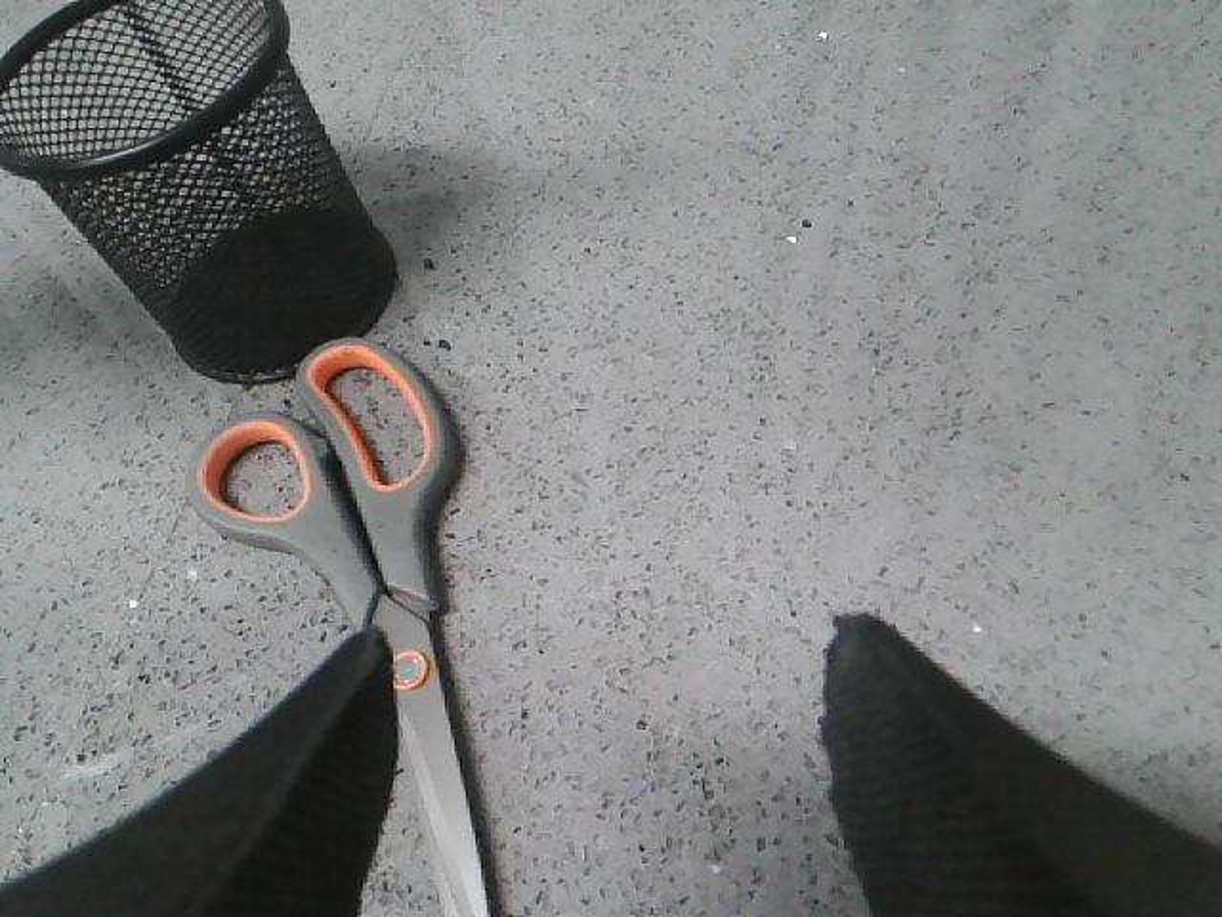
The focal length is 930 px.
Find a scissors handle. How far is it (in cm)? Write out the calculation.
Pixel: (401, 507)
Edge pixels: (351, 491), (456, 444)
Span in the image = √((456 - 351)² + (491 - 444)²) = 115 px
Physical span ≈ 3.4 cm
Distance from the camera = focal length × physical span / span in the image = 930 × 3.4 / 115 = 27.5 cm
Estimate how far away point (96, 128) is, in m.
0.293
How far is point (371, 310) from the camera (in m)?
0.328
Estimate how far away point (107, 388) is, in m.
0.333
